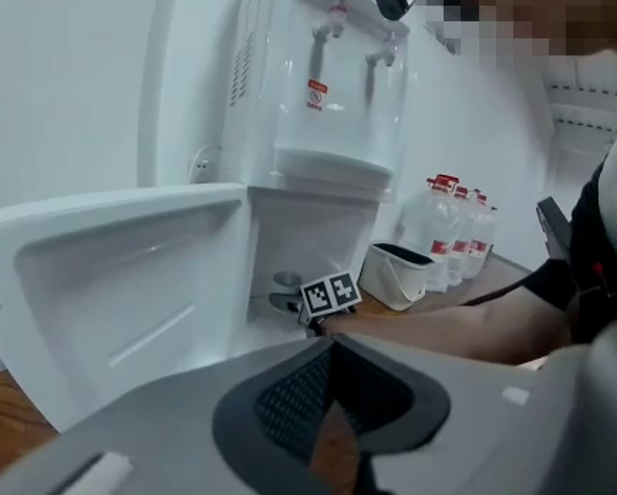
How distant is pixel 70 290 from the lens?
0.101m

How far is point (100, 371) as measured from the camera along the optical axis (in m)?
0.139

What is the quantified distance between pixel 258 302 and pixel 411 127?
1.040 m

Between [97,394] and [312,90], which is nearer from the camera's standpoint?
[97,394]

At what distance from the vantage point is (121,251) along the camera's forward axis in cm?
14.3

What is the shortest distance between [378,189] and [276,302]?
33.6 cm

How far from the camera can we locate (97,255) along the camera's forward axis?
120mm

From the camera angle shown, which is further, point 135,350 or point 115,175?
point 115,175

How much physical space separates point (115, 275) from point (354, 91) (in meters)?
0.432

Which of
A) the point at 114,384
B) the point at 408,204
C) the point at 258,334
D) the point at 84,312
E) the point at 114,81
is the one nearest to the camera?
the point at 84,312

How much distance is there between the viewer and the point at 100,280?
0.128m

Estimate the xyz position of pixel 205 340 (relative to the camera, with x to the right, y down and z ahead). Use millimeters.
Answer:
(-174, 170, 334)

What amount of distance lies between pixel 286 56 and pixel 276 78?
0.039 metres

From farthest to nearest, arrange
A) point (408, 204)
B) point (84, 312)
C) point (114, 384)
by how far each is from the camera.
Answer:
point (408, 204), point (114, 384), point (84, 312)

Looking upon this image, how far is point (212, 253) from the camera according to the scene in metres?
0.285

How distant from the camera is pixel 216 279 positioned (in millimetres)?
308

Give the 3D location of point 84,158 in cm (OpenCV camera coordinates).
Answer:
(-42.3, -17.3, 25.0)

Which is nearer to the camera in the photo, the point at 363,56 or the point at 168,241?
the point at 168,241

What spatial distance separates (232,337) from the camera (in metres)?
0.365

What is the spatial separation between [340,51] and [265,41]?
0.143m

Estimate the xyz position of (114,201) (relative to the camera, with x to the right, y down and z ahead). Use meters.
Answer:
(-0.126, -0.030, 0.102)

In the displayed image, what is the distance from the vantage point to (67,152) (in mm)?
225

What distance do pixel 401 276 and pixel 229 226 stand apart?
68.4cm
